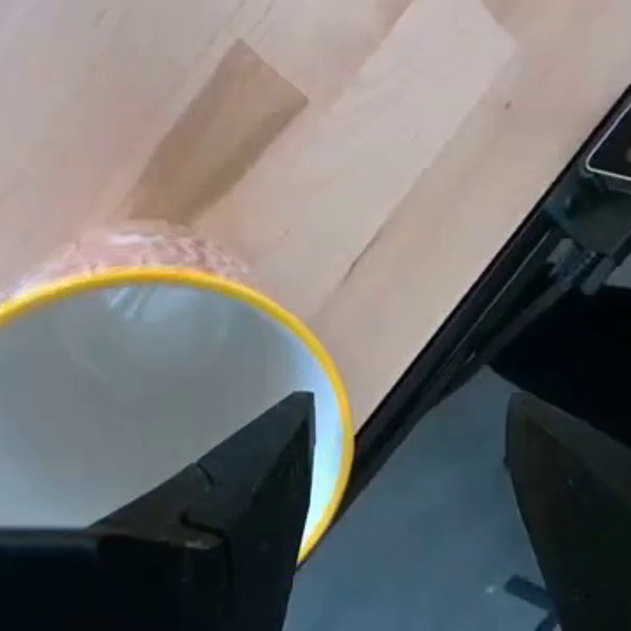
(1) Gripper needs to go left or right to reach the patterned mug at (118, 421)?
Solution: Left.
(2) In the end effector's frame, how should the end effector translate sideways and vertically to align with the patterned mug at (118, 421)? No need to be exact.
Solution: 10 centimetres left; 5 centimetres down.
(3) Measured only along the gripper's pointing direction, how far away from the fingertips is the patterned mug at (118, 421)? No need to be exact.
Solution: 9 centimetres.
